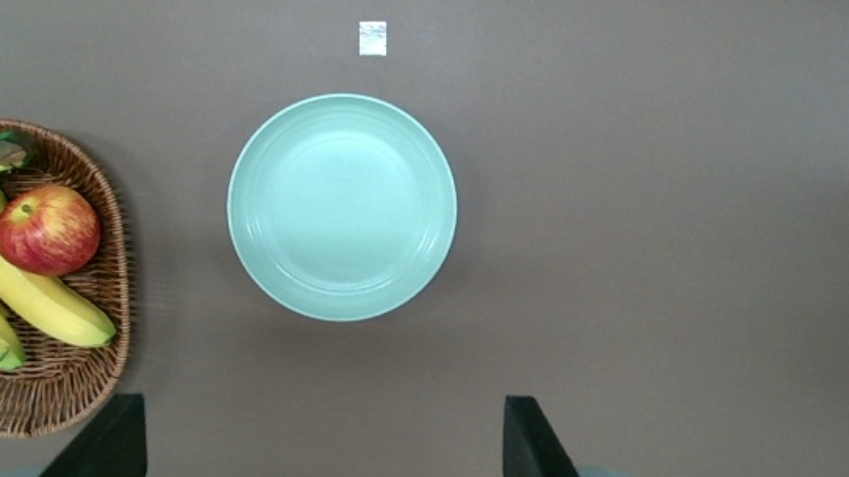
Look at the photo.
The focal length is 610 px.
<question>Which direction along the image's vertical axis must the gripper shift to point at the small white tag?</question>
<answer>Up</answer>
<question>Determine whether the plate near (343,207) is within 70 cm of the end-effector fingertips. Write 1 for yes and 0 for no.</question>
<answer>1</answer>
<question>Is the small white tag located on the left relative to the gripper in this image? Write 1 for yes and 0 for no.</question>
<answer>0</answer>
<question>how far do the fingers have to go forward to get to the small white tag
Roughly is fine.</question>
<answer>39 cm</answer>
